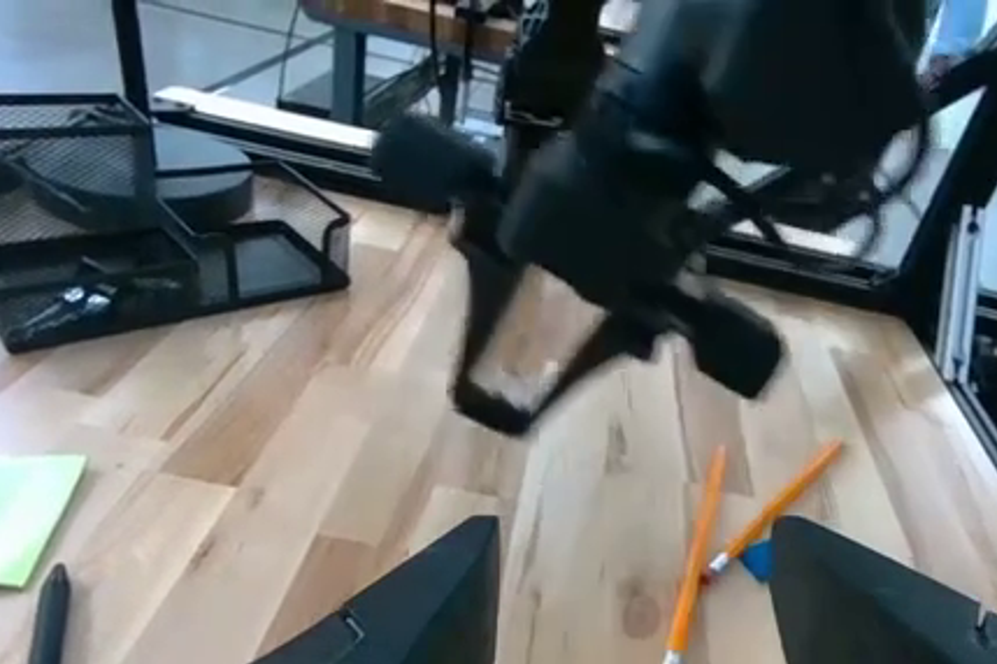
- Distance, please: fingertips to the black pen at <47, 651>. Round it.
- 11 in.
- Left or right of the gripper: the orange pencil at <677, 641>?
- Right.
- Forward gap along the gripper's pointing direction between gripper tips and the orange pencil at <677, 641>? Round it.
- 7 in.
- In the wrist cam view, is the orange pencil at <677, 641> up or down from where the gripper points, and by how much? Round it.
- 6 in down.
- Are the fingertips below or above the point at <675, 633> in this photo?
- Above.
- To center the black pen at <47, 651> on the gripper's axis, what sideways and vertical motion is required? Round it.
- 8 in left, 5 in down.
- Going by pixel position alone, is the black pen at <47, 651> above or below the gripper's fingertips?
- Below.
